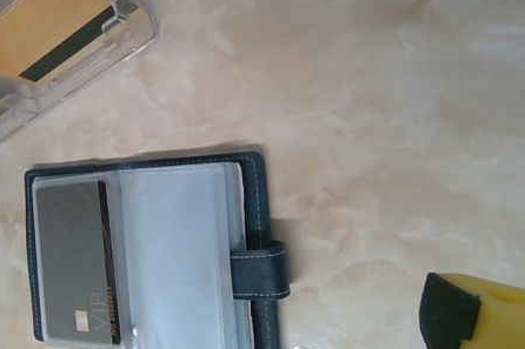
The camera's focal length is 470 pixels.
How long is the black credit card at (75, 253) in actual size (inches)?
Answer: 3.4 inches
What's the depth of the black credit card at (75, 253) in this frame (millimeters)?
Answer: 257 millimeters
